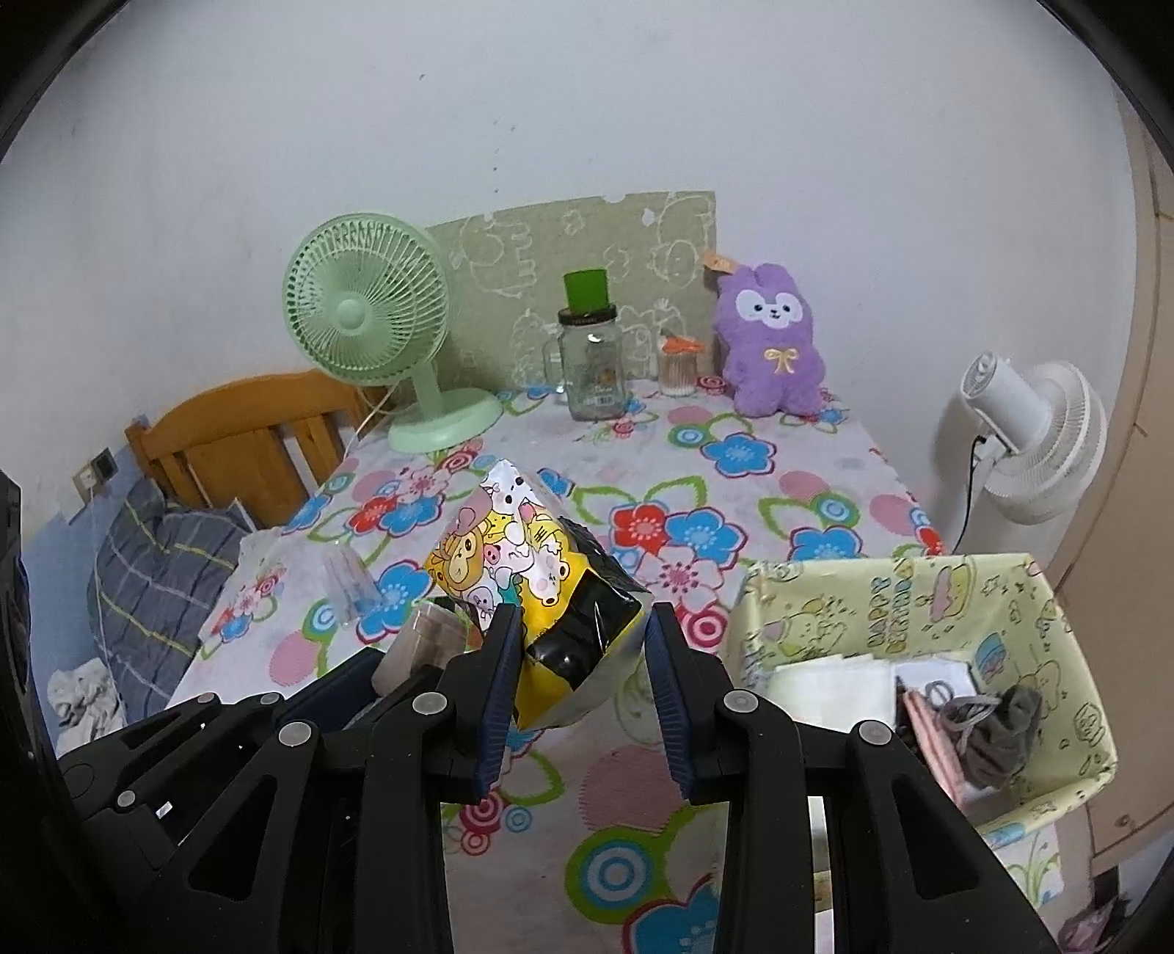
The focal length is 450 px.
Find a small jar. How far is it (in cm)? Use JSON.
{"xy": [588, 339], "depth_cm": 50.4}
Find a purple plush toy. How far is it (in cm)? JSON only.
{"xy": [772, 369], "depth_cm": 49.6}
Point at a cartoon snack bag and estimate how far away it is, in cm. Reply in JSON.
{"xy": [511, 544], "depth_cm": 13.2}
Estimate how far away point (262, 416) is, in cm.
72.7
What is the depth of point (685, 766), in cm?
7.0
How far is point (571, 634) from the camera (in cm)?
11.2
